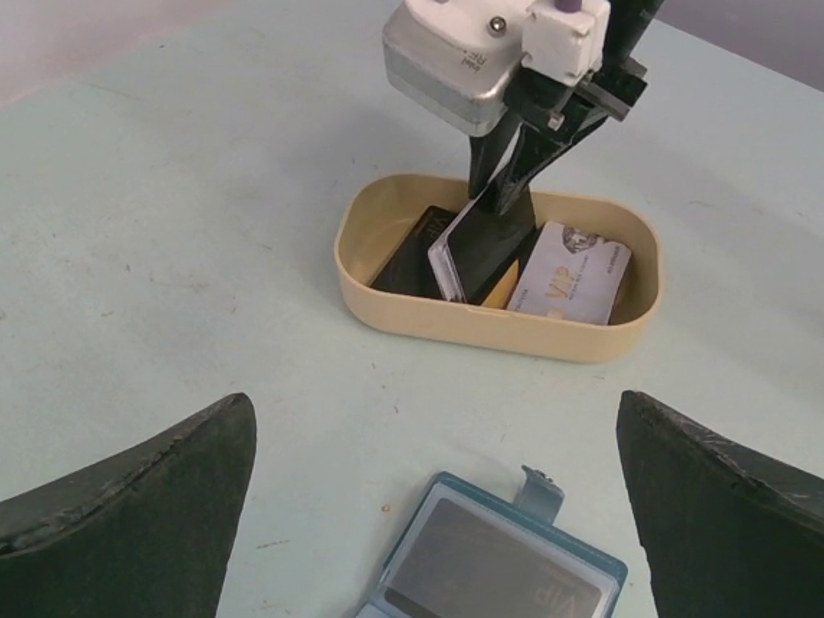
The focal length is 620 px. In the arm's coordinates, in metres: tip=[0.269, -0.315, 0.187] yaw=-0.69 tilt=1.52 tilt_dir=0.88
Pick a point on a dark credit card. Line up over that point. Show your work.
Dark credit card: pixel (478, 588)
Where the gripper would land: (427, 586)
Error right in the picture ≈ 0.023 m
Error up in the picture ≈ -0.002 m
Picture right, in the arm's axes = (cos(yaw), sin(yaw)) = (cos(-0.69), sin(-0.69)) = (0.771, -0.637)
Picture up, in the arm's axes = (-sin(yaw), cos(yaw)) = (0.637, 0.771)
Move = error right × picture right + error up × picture up = 0.023 × (0.771, -0.637) + (-0.002) × (0.637, 0.771) = (0.016, -0.016) m
Goal = tip + move = (0.269, -0.315) + (0.016, -0.016) = (0.285, -0.331) m
Length of the move = √(0.016² + (-0.016)²) = 0.023 m
Already lined up (within 0.02 m)? 0.023 ≥ 0.02, so no
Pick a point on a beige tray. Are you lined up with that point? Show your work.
Beige tray: pixel (391, 203)
Where the gripper would land: (427, 586)
Error right in the picture ≈ -0.027 m
Error up in the picture ≈ 0.236 m
Picture right, in the arm's axes = (cos(yaw), sin(yaw)) = (cos(-0.69), sin(-0.69)) = (0.771, -0.637)
Picture up, in the arm's axes = (-sin(yaw), cos(yaw)) = (0.637, 0.771)
Move = error right × picture right + error up × picture up = -0.027 × (0.771, -0.637) + 0.236 × (0.637, 0.771) = (0.130, 0.199) m
Goal = tip + move = (0.269, -0.315) + (0.130, 0.199) = (0.399, -0.116) m
Length of the move = √(0.130² + 0.199²) = 0.238 m
Lined up (within 0.02 m)? 0.238 ≥ 0.02, so no
